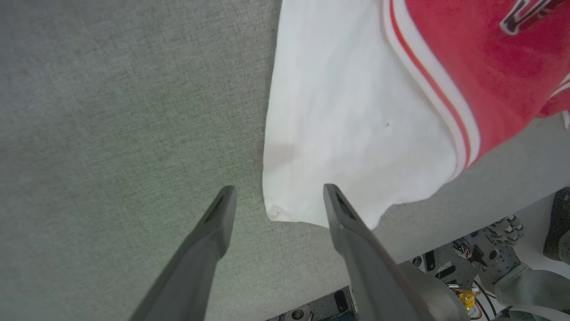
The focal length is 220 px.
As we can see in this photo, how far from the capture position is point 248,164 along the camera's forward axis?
12.2 centimetres

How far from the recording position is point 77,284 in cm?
13.0

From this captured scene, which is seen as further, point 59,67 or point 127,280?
point 127,280

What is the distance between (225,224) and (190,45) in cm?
8.7

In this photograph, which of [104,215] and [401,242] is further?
[401,242]

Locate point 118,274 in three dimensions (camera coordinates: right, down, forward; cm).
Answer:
(-10.4, 7.6, 13.1)

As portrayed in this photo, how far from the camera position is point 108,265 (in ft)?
0.423

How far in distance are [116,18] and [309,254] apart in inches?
7.01

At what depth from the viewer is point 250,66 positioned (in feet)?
0.363

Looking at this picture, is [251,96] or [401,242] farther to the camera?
[401,242]

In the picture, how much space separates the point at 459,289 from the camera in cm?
52.1

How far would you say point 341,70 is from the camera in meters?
0.126

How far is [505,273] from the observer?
2.157ft

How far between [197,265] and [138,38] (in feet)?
0.355

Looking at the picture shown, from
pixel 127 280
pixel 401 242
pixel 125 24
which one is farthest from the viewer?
pixel 401 242

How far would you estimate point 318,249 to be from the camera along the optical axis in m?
0.155

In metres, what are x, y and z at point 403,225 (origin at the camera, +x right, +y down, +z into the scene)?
(0.101, 0.062, 0.181)

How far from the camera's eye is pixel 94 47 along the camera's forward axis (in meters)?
0.102

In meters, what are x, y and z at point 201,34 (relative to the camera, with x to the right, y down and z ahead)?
(-0.041, -0.058, 0.105)

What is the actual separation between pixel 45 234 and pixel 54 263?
21mm

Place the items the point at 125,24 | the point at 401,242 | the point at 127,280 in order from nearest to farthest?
1. the point at 125,24
2. the point at 127,280
3. the point at 401,242

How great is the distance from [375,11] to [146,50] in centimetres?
12.4

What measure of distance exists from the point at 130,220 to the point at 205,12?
0.121 m
